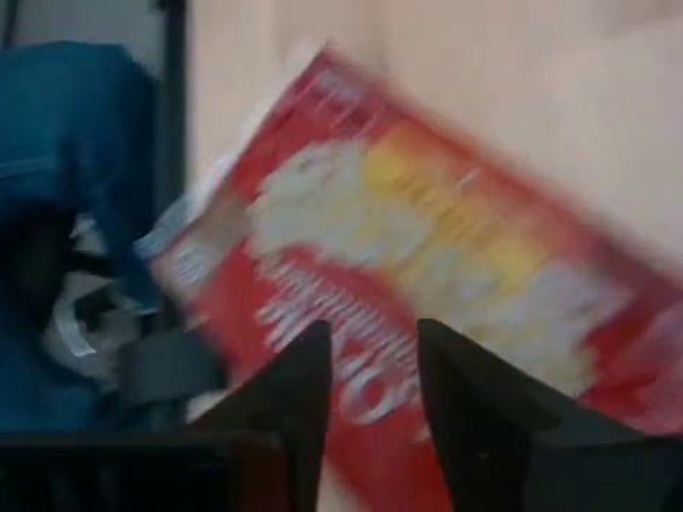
### Depth estimate for the surface at [622, 162], please.
The camera is 133 millimetres from the surface at [622, 162].

### How far does the camera sit from the surface at [239, 303]?
Somewhere near 152 millimetres.

### Report the depth value at the surface at [503, 386].
71 millimetres or so.

### I'm wondering how far the surface at [621, 130] is from the surface at [571, 43].
It's about 34 millimetres.

### Judging from the image, how far is the surface at [359, 406] from the surface at [622, 162]?
Approximately 102 millimetres.

### How far is the surface at [571, 43] from me, looking through this camera?
About 146 millimetres from the camera.

### Depth estimate for the surface at [621, 130], please.
Estimated at 135 millimetres.

### How far back from the lens is the surface at [359, 406]?
130 millimetres, roughly.

